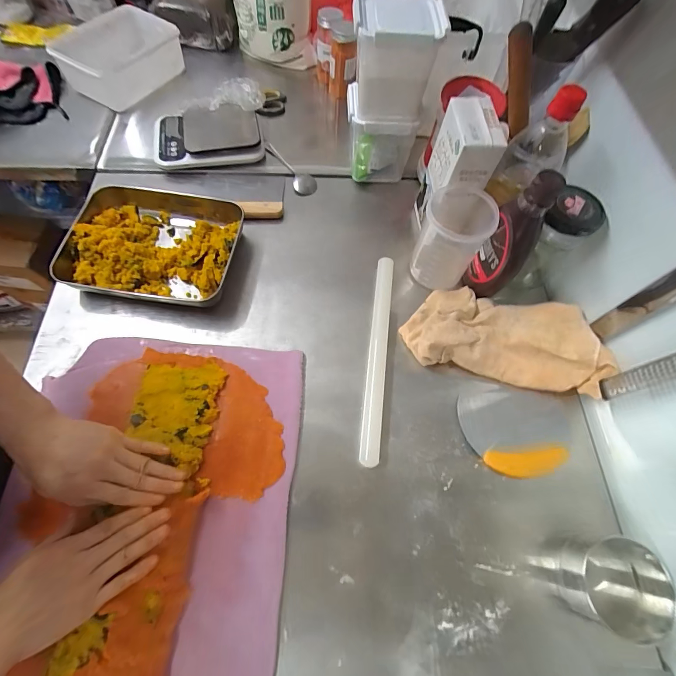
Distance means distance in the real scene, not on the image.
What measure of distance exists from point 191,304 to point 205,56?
2.196 ft

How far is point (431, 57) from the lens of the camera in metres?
0.471

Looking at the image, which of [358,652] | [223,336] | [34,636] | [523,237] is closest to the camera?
[34,636]

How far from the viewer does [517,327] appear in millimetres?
520

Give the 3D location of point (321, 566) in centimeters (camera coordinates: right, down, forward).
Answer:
(-2.0, 27.1, 41.5)

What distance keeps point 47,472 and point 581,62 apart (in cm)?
84.8

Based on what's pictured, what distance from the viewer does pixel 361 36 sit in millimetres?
469

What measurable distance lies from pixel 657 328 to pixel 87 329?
77.9 cm

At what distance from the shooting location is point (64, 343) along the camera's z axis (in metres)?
0.524

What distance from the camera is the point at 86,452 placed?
37.9 cm

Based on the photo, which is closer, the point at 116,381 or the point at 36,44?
the point at 116,381

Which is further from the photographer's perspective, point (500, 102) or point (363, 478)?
point (500, 102)

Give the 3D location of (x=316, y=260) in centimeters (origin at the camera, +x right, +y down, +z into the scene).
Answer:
(-3.7, -13.4, 60.4)

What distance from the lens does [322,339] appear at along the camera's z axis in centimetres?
53.7

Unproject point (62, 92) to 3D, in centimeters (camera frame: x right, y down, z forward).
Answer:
(-58.3, -51.9, 74.0)

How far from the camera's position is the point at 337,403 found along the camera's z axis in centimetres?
49.5

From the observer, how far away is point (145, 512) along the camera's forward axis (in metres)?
0.391

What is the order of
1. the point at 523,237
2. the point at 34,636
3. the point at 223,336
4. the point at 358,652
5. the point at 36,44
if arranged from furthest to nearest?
the point at 36,44
the point at 223,336
the point at 523,237
the point at 358,652
the point at 34,636

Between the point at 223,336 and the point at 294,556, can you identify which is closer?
the point at 294,556

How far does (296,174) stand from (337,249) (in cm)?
19.6

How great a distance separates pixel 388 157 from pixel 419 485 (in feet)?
1.874

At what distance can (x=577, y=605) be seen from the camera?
403 millimetres

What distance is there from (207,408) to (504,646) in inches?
17.59
